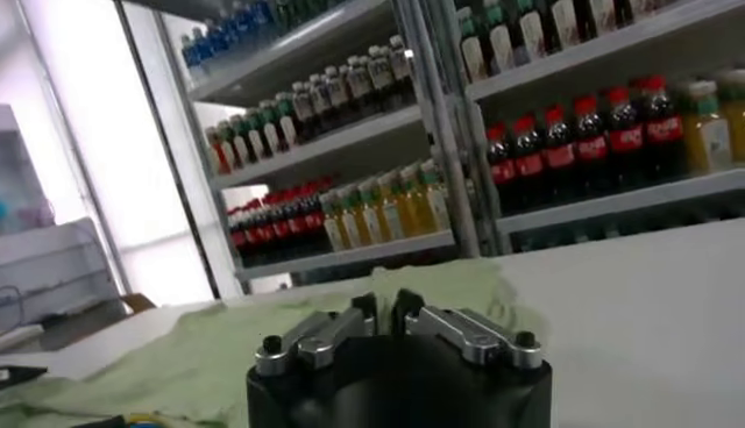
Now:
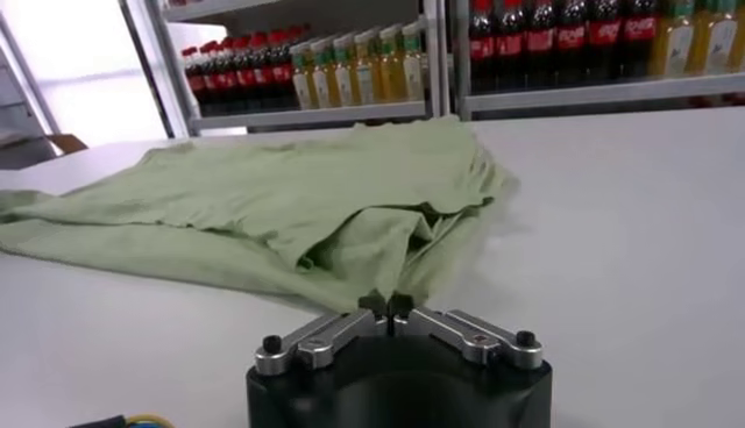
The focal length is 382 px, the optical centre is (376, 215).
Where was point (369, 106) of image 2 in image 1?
[399, 241]
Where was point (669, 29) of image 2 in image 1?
[699, 125]
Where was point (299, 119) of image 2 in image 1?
[334, 261]
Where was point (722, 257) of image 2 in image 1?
out of view
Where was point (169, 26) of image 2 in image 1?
[220, 191]
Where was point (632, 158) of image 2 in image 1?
[690, 296]
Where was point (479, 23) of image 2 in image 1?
[494, 149]
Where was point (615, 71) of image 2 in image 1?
[651, 173]
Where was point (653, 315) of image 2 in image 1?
out of view
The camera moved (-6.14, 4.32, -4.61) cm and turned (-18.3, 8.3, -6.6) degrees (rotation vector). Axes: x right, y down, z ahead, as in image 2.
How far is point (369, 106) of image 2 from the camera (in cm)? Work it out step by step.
Match in image 1: (399, 241)
Lens distortion: small
Corrected for the turn = (399, 241) rotated by (18.3, -8.3, 6.6) degrees = (347, 116)
Shift in x = 347 - 369 = -22 px
Pixels from centre = 347 - 376 = -29 px
Depth = (focal length · move right - pixels from centre · move ahead) / shift = (382 · (-6.14) - (-29) · (-4.61)) / (-22) = (-2345.48 - 133.69) / (-22) = -2479.17 / (-22) = 112.7 cm
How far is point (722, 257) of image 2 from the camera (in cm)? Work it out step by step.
Match in image 1: out of view, so can't triangulate
Depth by eye ≈ 22.8 cm
